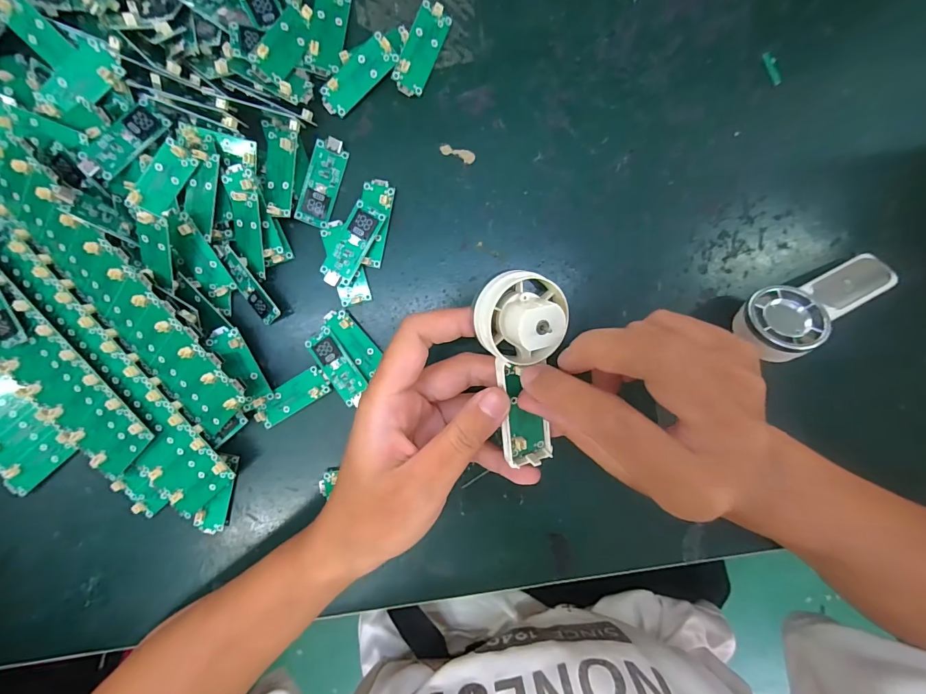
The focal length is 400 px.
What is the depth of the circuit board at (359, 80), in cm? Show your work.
Edge pixels: (323, 106), (389, 41)
True size ~ 5.4 cm
Apparent size = sqrt((389 - 323)**2 + (106 - 41)**2) = 93 px
Distance from the camera = focal length * true size / apparent size = 400 * 5.4 / 93 = 23.2 cm
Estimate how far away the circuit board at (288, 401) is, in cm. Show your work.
Edge pixels: (254, 419), (324, 376)
True size ~ 5.0 cm
Apparent size = sqrt((324 - 254)**2 + (419 - 376)**2) = 82 px
Distance from the camera = focal length * true size / apparent size = 400 * 5.0 / 82 = 24.4 cm
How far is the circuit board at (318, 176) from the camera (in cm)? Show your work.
Edge pixels: (335, 138), (308, 224)
True size ~ 5.4 cm
Apparent size = sqrt((335 - 308)**2 + (224 - 138)**2) = 90 px
Distance from the camera = focal length * true size / apparent size = 400 * 5.4 / 90 = 24.0 cm
